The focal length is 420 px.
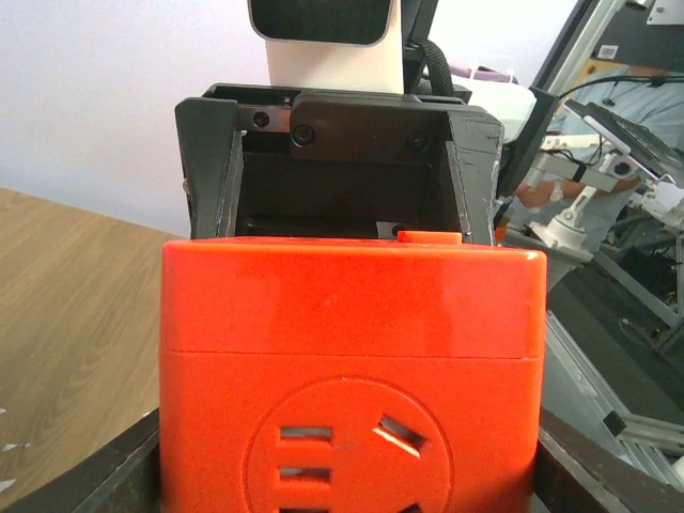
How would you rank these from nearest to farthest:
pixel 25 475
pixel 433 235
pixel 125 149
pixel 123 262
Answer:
pixel 433 235 < pixel 25 475 < pixel 123 262 < pixel 125 149

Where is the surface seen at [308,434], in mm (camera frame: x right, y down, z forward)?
(-5, 26, 63)

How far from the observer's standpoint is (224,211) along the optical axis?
10.8 cm

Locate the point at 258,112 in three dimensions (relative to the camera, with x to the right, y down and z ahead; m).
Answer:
(-0.030, -0.054, 0.152)

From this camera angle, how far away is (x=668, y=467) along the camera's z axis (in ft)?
1.968

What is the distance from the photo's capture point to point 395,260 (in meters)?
0.060

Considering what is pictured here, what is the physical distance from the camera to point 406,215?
167mm

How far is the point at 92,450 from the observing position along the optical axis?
35.1cm

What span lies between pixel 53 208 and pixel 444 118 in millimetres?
656

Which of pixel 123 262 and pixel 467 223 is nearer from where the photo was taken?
pixel 467 223

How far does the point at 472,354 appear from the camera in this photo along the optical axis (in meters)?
0.062

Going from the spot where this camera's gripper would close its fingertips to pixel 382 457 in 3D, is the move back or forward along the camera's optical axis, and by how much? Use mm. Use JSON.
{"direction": "back", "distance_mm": 32}

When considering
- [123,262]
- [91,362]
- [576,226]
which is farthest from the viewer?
[576,226]

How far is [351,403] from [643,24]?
0.926m

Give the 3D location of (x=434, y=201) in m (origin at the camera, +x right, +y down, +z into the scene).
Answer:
(0.033, -0.021, 0.150)

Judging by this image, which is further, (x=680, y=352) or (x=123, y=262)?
(x=680, y=352)

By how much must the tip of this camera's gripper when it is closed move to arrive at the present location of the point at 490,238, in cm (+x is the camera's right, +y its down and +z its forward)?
(3.8, -4.0, 1.5)

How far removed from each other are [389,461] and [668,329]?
3.922 m

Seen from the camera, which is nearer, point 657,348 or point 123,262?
point 123,262

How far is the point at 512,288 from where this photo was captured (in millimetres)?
61

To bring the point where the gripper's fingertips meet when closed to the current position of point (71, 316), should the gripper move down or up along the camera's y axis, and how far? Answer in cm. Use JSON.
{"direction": "down", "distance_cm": 2.8}

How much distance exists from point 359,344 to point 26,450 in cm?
39.8

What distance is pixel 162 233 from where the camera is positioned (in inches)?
26.00

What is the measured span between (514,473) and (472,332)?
0.079 ft

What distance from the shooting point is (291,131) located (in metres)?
0.144

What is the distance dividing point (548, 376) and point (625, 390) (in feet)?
6.792

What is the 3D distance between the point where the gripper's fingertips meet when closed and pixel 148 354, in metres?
0.422
